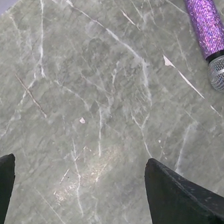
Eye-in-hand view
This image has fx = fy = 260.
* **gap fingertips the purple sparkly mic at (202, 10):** 38.4 cm
